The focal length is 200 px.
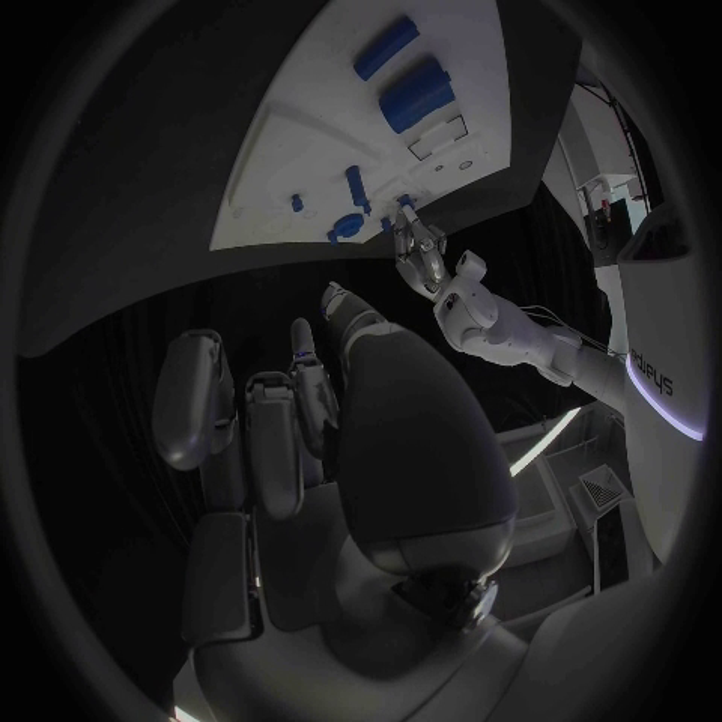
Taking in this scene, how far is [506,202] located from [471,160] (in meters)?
0.378

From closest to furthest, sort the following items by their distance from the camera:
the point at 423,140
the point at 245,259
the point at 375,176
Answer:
the point at 423,140, the point at 375,176, the point at 245,259

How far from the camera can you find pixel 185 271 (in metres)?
0.255

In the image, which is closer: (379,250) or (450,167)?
(450,167)

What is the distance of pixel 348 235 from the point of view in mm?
376

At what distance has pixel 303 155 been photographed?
15.2 cm

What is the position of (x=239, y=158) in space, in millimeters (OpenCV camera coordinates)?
(-106, -148, 133)

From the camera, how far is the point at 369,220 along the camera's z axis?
38.6 cm

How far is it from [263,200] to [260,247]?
155 mm

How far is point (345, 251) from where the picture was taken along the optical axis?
54.8 centimetres

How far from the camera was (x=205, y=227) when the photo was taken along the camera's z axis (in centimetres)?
19.9

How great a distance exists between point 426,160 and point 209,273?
39.2 centimetres

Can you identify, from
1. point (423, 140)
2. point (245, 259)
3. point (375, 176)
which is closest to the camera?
point (423, 140)

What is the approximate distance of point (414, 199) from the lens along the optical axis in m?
0.340

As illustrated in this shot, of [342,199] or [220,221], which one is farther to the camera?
[342,199]

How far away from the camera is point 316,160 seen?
0.165 metres

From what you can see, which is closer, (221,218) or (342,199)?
(221,218)

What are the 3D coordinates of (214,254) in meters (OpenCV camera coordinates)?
(-0.230, -0.136, 0.266)

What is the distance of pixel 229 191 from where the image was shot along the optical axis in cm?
16.1

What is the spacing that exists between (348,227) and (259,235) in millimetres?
163

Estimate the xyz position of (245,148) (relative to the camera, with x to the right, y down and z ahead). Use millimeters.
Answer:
(-96, -148, 125)

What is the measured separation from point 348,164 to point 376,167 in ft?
0.139

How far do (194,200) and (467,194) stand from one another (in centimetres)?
51.6
